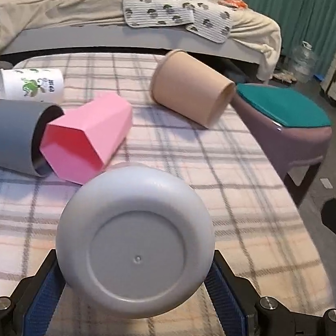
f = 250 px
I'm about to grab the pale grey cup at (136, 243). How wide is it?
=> The pale grey cup at (136, 243): about 6 cm.
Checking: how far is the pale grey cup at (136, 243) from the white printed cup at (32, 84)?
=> About 27 cm apart.
